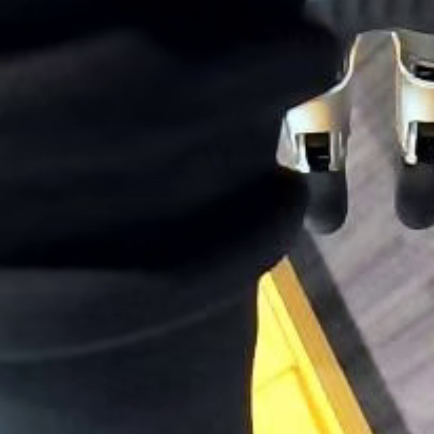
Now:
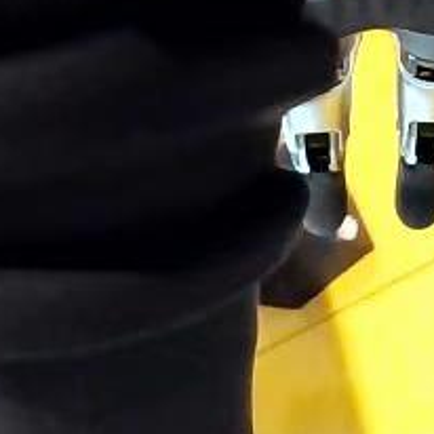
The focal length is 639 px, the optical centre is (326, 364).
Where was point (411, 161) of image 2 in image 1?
on the gripper
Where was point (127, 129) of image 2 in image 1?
on the gripper
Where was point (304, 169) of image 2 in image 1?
on the gripper
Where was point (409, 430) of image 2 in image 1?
out of view
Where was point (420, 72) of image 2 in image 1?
on the gripper
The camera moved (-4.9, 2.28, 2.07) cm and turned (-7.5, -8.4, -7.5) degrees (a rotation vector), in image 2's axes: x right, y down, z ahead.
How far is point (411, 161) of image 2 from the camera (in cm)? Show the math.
Match in image 1: it moves with the camera, so can't triangulate
Estimated depth ≈ 18.7 cm
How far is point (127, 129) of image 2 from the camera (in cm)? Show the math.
Match in image 1: it moves with the camera, so can't triangulate
Estimated depth ≈ 4.7 cm
